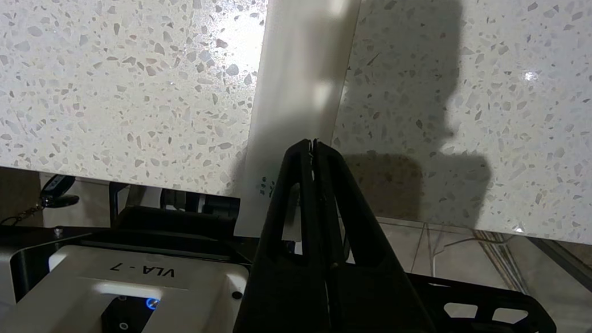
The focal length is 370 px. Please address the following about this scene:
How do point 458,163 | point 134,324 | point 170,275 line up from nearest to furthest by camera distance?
point 458,163, point 170,275, point 134,324

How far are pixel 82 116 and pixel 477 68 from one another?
0.615 ft

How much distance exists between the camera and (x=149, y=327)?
27.9cm

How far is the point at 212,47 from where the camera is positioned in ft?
0.545

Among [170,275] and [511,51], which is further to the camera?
[170,275]

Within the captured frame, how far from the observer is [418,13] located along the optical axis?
0.161 m

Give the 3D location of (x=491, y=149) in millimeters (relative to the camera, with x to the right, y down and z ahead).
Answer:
(93, -8, 178)

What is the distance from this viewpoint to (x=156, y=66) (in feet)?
0.554

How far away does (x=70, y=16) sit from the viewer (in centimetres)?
16.3

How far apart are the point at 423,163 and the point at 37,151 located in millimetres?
194

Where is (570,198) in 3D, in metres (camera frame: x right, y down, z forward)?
(0.136, 0.016, 0.185)

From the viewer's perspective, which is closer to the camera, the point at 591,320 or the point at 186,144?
the point at 186,144

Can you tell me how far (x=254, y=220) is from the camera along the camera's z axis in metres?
0.180

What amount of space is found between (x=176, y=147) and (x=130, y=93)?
0.033m

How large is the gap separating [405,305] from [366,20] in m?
0.128

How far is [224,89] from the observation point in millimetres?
172

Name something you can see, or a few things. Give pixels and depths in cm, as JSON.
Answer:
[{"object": "sachet", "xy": [306, 73], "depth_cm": 16.8}]

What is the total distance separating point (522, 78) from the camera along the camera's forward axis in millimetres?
168
